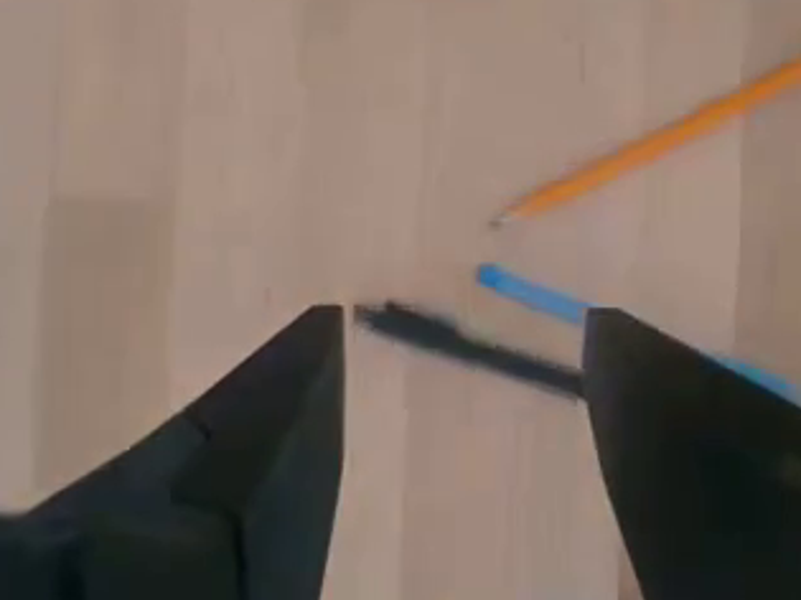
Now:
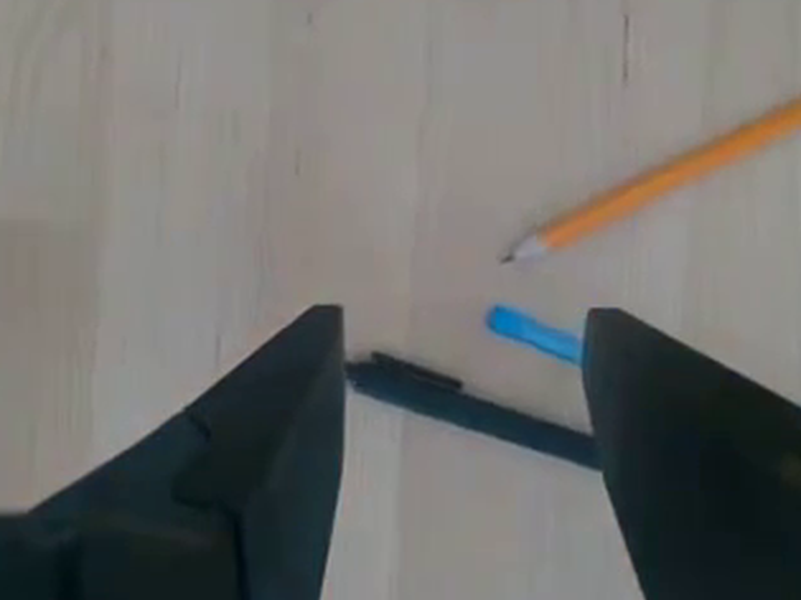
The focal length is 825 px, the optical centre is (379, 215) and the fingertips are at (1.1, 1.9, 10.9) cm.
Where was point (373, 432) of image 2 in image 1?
[385, 371]
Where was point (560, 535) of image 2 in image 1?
[543, 461]
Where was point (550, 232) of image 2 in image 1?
[525, 205]
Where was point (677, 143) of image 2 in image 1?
[624, 135]
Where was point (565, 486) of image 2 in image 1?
[543, 414]
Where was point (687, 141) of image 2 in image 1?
[632, 133]
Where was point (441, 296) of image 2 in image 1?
[438, 256]
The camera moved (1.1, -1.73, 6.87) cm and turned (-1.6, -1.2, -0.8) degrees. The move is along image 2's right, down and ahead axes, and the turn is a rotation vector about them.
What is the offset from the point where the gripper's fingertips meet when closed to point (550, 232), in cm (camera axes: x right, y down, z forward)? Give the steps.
In image 1: (525, 205)
Lens distortion: small
Without the rotation = (525, 205) rotated by (1.6, 1.2, 0.8) degrees = (543, 184)
Disparity in y = 184 − 232 = -48 px
Pixels from centre = 184 − 215 = -31 px
Depth = (focal length × move down − pixels from centre × move ahead) / disparity = (825 × (-1.73) − (-31) × 6.87) / (-48) = (-1427.25 − (-212.97)) / (-48) = -1214.28 / (-48) = 25.3 cm
Right of the camera = (x − centre x) × depth / focal length = (550 − 379) × 25.3 / 825 = 5.2 cm
Down from the camera = (y − centre y) × depth / focal length = (232 − 215) × 25.3 / 825 = 0.5 cm
From the fingertips = (right, down, depth) − fingertips = (5.2, 0.5, 25.3) − (1.1, 1.9, 10.9) = (4.1, -1.4, 14.4) cm
Would closing now pinch that exact spot? no
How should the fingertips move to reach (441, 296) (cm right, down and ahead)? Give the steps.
In image 1: (438, 256)
Lens distortion: small
Without the rotation = (438, 256) rotated by (1.6, 1.2, 0.8) degrees = (455, 234)
Disparity in y = 234 − 296 = -62 px
Pixels from centre = 234 − 215 = 19 px
Depth = (focal length × move down − pixels from centre × move ahead) / disparity = (825 × (-1.73) − 19 × 6.87) / (-62) = (-1427.25 − 130.53) / (-62) = -1557.78 / (-62) = 25.1 cm
Right of the camera = (x − centre x) × depth / focal length = (441 − 379) × 25.1 / 825 = 1.9 cm
Down from the camera = (y − centre y) × depth / focal length = (296 − 215) × 25.1 / 825 = 2.5 cm
From the fingertips = (right, down, depth) − fingertips = (1.9, 2.5, 25.1) − (1.1, 1.9, 10.9) = (0.8, 0.6, 14.2) cm
Would closing now pinch that exact spot? no
